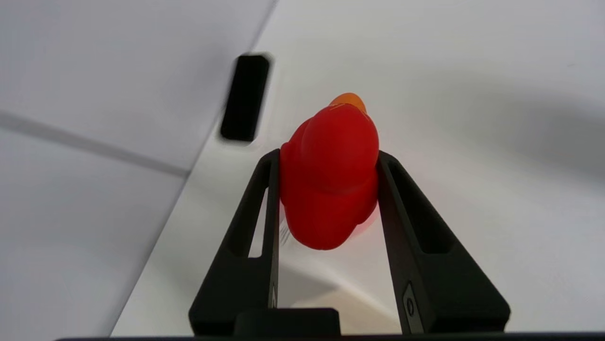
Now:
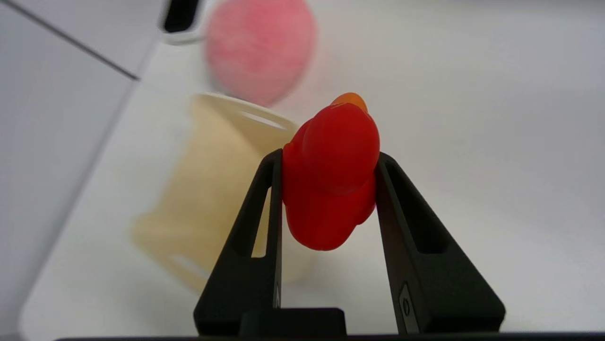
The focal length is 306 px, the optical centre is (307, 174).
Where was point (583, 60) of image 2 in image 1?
out of view
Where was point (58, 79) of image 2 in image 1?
[121, 197]
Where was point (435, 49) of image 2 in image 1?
[500, 215]
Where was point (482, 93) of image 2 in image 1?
[548, 273]
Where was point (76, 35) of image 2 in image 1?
[139, 155]
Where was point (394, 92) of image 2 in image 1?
hidden
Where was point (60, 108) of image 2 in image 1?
[121, 220]
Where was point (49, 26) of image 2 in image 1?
[117, 155]
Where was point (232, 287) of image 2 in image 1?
on the gripper
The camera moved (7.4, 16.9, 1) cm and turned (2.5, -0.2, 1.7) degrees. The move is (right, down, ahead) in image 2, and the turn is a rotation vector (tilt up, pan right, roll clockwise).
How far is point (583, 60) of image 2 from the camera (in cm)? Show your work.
In image 1: out of view, so can't triangulate
Estimated depth ≈ 24.3 cm
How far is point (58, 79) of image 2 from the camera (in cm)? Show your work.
In image 1: (121, 197)
Lens distortion: small
With the camera's turn undone = (121, 197) rotated by (-2.5, 0.2, -1.7) degrees = (123, 216)
Shift in y = 216 − 79 = 137 px
Pixels from centre = 216 − 174 = 42 px
Depth = (focal length × move down − pixels from centre × move ahead) / shift = (306 × 16.9 − 42 × 1) / 137 = (5171.4 − 42) / 137 = 5129.4 / 137 = 37.4 cm
